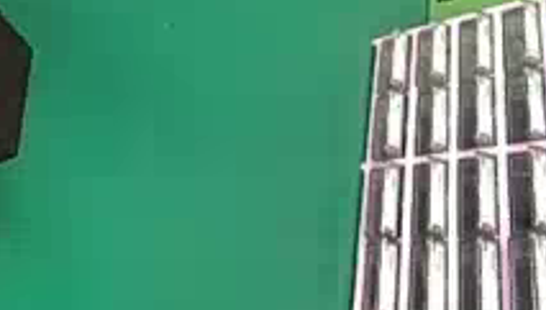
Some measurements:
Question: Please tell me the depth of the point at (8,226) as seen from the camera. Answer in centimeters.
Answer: That's 26.5 cm.

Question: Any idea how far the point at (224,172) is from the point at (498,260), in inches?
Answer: Estimated: 9.4 in.

